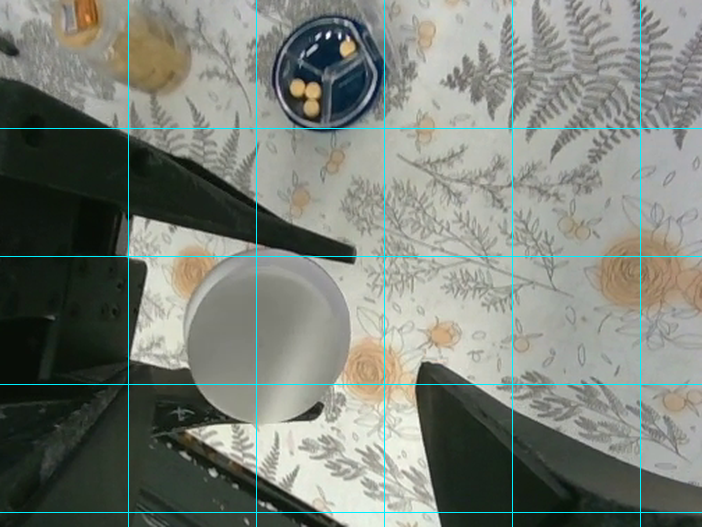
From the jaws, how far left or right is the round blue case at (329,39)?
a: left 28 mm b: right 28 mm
b: right 28 mm
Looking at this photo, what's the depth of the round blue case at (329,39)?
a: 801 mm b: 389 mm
b: 389 mm
